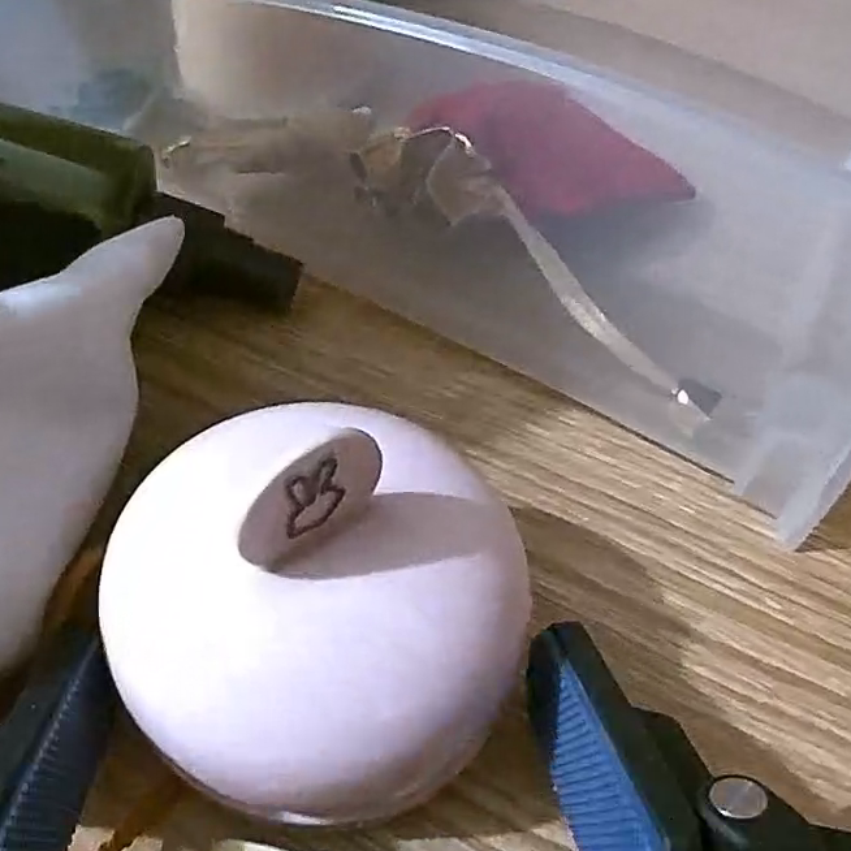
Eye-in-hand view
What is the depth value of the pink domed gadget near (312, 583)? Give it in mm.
Around 94 millimetres.
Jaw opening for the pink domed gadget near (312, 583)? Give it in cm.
Around 6 centimetres.
